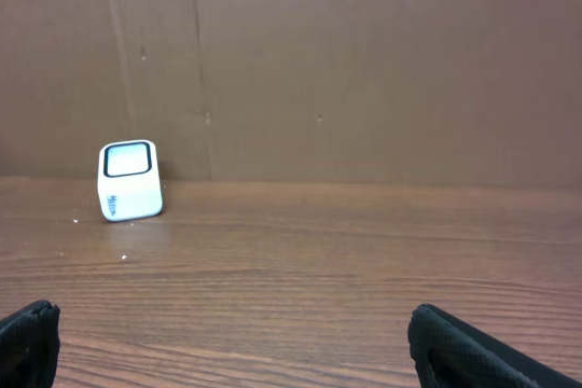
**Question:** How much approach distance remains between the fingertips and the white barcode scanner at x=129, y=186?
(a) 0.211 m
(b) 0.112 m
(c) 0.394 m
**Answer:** (c) 0.394 m

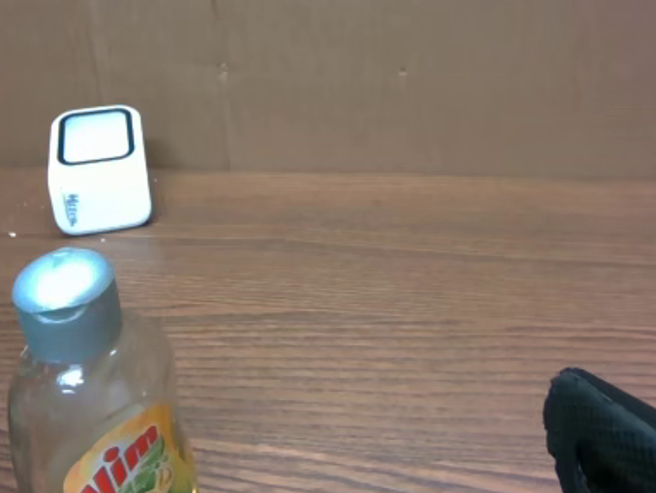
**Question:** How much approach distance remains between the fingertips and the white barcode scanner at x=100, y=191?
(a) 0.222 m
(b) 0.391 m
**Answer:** (b) 0.391 m

